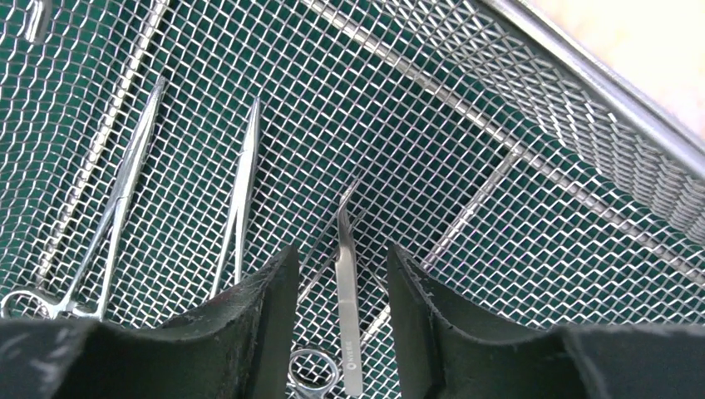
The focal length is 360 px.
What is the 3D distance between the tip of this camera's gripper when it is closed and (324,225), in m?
0.02

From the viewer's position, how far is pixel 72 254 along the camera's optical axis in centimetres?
17.8

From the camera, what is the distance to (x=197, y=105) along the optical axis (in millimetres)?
152

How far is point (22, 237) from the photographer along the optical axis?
0.17m

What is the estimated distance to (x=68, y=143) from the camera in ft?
0.53

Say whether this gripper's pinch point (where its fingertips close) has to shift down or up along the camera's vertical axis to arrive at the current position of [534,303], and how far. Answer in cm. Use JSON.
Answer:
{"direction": "down", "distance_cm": 2.8}

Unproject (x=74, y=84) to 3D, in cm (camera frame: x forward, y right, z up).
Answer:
(15.1, -11.9, 5.0)

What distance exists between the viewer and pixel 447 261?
16.8cm

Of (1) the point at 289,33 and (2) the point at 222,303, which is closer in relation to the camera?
(2) the point at 222,303

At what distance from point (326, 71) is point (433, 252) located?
0.304 ft

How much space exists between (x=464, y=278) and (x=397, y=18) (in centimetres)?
11.6

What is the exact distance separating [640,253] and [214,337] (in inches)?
7.27

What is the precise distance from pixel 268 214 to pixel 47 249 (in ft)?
0.38

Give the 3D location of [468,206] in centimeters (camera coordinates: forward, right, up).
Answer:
(16.0, 5.1, -0.2)

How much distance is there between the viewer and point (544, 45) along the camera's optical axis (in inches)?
3.28

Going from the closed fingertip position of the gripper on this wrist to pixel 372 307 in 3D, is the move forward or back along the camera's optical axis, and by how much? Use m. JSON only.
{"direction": "forward", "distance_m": 0.026}

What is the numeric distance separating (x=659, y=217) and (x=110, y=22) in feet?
0.80

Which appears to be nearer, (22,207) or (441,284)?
(441,284)

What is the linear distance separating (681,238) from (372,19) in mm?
163

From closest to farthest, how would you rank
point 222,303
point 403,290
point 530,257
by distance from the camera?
point 222,303 < point 403,290 < point 530,257

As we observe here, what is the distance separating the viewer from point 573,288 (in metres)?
0.17

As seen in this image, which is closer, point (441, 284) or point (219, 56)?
point (441, 284)

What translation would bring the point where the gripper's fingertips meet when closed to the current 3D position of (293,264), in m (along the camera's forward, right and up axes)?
(-0.009, -0.019, -0.004)

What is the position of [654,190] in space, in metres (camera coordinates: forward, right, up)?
(0.128, 0.108, 0.004)

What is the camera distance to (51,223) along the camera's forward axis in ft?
0.57

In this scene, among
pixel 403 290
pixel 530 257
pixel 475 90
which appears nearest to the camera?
pixel 403 290

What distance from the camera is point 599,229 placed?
0.16 metres
